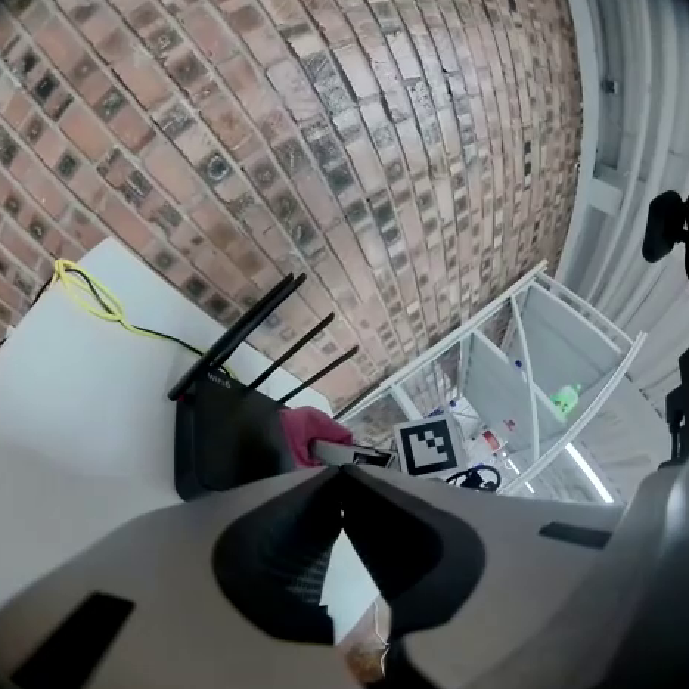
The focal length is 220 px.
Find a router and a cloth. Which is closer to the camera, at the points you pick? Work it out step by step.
Router: pixel (213, 428), depth ≈ 22.8 cm
Cloth: pixel (304, 431), depth ≈ 29.4 cm
Comparison: 22.8 < 29.4
Closer to the camera: router
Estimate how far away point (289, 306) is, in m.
0.54
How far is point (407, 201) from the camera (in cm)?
47.2
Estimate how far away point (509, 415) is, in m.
1.00
